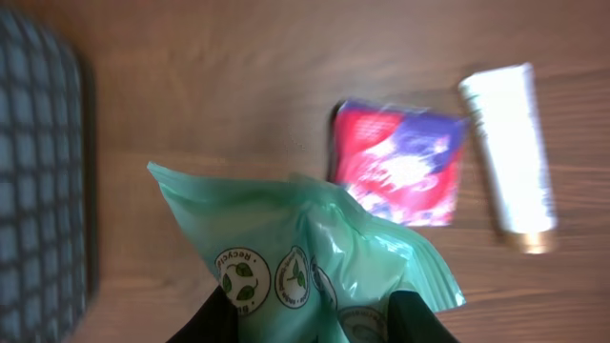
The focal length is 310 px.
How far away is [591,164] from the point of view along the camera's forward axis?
1.256ft

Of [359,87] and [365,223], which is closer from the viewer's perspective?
[365,223]

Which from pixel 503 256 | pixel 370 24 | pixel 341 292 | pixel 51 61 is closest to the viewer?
pixel 341 292

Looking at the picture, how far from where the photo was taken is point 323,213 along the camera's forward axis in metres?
0.088

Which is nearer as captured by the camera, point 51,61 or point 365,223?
point 365,223

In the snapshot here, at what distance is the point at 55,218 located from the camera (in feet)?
0.972

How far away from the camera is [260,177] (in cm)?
38.3

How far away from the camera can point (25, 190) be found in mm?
257

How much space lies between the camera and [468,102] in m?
0.373

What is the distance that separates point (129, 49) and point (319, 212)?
38.3 centimetres

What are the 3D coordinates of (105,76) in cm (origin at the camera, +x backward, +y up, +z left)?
(-36.7, 11.5, 24.1)

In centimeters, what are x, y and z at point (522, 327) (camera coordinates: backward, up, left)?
(-41.0, -20.7, -28.9)

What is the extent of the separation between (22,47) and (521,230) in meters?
0.519

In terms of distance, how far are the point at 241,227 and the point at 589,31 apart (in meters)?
0.485

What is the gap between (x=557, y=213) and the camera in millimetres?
390

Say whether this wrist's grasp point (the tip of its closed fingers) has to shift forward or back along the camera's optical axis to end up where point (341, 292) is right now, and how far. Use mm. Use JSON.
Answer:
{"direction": "back", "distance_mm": 19}

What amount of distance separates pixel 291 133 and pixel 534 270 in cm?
36.1

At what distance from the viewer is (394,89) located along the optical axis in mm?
371

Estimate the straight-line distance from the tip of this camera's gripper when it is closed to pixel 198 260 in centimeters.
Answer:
33.9

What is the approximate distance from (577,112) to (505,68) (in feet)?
0.349

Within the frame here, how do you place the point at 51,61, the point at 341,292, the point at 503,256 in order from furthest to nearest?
the point at 503,256 > the point at 51,61 > the point at 341,292

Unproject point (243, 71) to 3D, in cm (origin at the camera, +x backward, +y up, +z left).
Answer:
(-36.8, 12.0, 7.5)

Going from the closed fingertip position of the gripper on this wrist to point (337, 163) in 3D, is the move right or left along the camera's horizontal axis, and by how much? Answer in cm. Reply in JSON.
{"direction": "right", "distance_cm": 3.5}

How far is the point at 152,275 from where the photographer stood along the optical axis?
0.398m

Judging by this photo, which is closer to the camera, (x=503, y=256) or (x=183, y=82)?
(x=183, y=82)

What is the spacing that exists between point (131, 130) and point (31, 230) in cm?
15.1

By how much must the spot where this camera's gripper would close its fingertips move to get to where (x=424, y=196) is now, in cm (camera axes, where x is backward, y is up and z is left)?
(-23.5, 0.8, -12.7)
